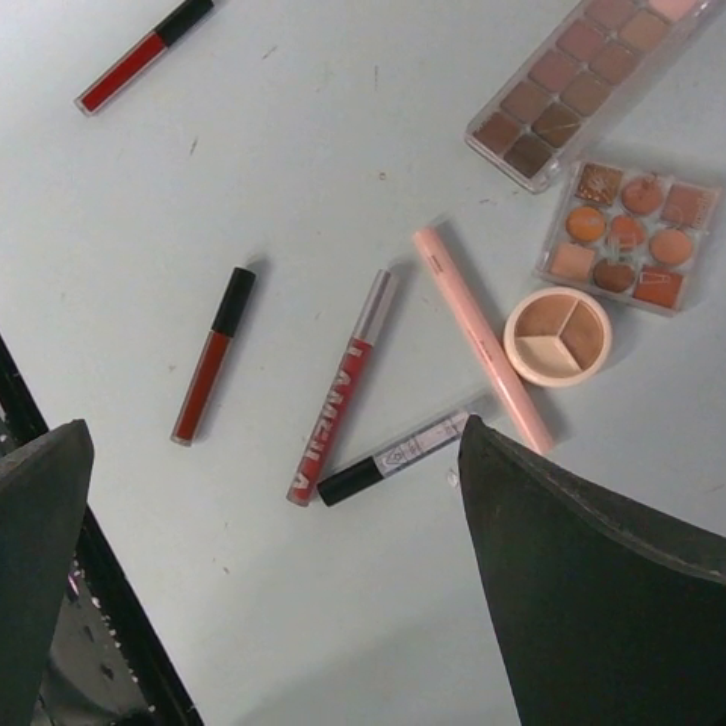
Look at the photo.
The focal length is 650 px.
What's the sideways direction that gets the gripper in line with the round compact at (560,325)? Right
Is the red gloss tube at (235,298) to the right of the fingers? Nope
